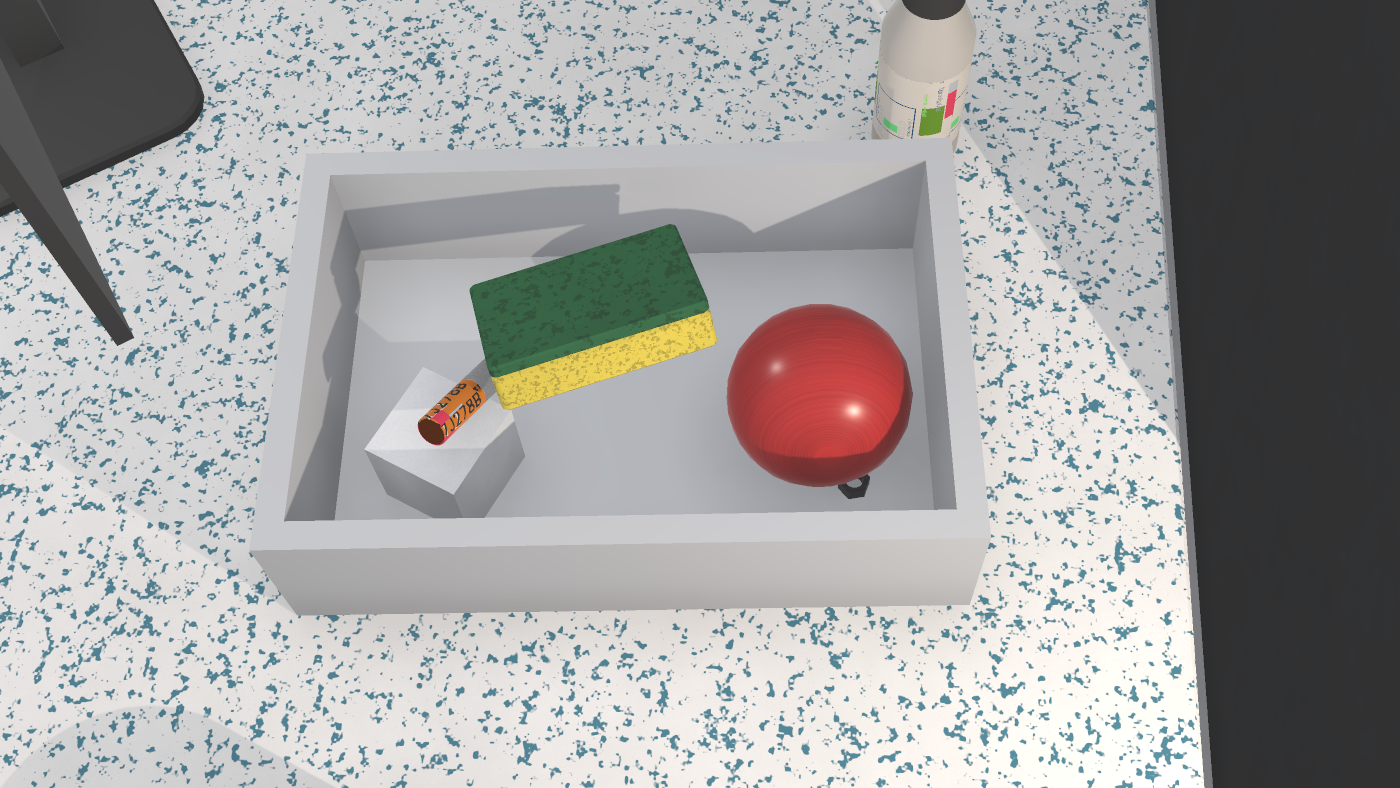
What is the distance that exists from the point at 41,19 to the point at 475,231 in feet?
0.903

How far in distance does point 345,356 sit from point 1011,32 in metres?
0.395

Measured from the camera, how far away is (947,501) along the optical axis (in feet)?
2.182

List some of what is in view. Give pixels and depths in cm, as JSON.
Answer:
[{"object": "sponge", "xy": [591, 316], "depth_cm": 66.7}]

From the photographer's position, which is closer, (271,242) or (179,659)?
(179,659)

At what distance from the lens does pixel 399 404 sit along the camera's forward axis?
0.697m

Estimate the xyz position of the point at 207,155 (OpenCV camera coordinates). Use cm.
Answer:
(-26.0, -12.6, 82.9)

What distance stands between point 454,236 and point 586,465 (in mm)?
136

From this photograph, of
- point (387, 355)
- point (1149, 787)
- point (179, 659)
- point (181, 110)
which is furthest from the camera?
point (181, 110)

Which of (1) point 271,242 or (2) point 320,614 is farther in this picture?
(1) point 271,242

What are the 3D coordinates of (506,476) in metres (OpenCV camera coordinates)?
(-0.089, 0.038, 0.724)

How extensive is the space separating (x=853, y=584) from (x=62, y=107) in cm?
49.5

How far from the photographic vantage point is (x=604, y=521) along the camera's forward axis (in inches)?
25.14

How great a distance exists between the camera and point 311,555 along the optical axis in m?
0.643

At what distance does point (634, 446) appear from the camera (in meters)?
0.735

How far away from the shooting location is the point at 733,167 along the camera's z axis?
28.46 inches

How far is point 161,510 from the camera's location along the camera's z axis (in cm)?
73.1

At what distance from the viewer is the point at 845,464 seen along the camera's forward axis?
675 mm
